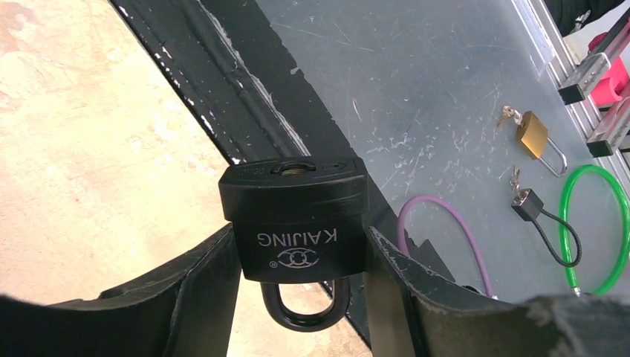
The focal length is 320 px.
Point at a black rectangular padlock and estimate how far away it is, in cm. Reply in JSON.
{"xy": [294, 198], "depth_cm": 11.5}
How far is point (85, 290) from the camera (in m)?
0.233
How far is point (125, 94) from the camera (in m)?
0.261
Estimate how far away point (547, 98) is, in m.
0.506
